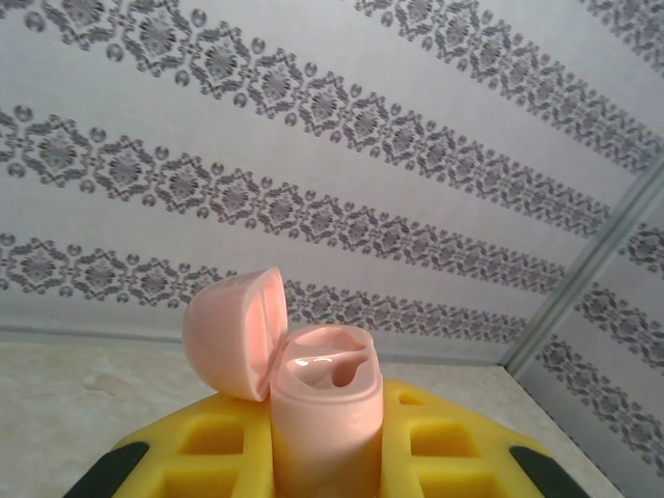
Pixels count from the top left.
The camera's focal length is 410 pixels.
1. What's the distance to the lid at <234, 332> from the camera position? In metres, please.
It's 0.071 meters away.
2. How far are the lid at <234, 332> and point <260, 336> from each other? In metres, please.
It comes to 0.011 meters.
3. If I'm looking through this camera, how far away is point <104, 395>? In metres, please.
Somewhere near 0.417 meters.
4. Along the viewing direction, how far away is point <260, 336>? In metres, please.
Close to 0.081 meters.
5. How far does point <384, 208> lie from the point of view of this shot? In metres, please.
It's about 0.566 meters away.
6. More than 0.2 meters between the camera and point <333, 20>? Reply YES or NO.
YES
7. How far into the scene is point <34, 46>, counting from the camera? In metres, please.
About 0.343 meters from the camera.
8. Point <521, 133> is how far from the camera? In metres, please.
The camera is 0.583 meters from point <521, 133>.
